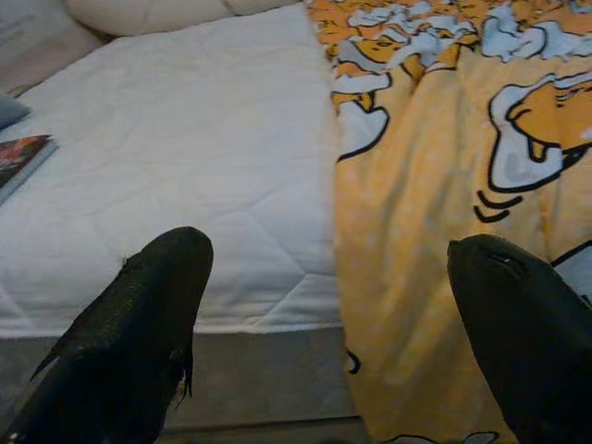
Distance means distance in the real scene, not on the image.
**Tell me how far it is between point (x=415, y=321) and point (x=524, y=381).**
Straight line: 29.8 cm.

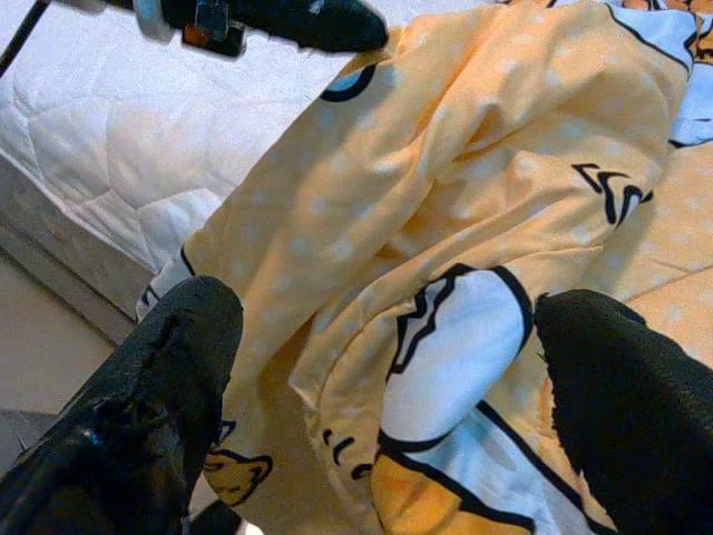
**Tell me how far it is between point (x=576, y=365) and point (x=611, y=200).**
Straight line: 19.5 cm.

